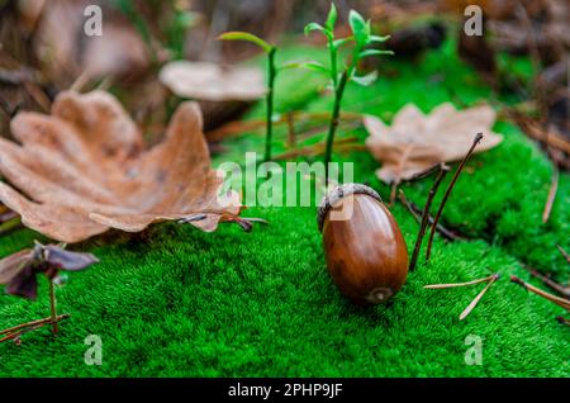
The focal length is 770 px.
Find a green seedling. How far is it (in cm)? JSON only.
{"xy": [270, 79], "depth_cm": 23.4}
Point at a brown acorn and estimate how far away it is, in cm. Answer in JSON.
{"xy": [362, 245], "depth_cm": 18.9}
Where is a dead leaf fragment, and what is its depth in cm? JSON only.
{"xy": [427, 138], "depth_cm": 26.0}
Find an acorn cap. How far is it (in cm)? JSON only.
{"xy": [340, 195], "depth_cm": 20.3}
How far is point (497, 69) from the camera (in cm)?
33.2
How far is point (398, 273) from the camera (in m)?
0.187
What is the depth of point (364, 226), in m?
0.193
